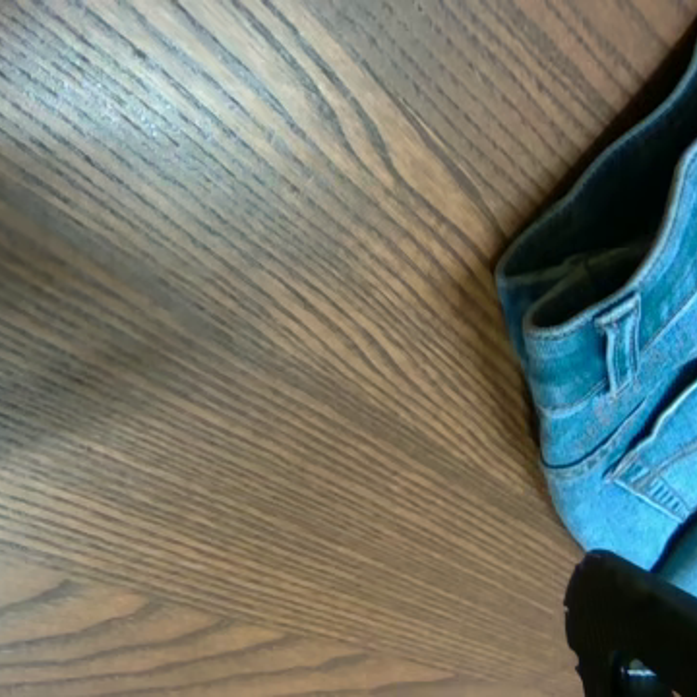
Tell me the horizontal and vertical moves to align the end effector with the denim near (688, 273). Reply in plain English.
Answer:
Move the gripper 14.0 centimetres to the right and 0.3 centimetres up.
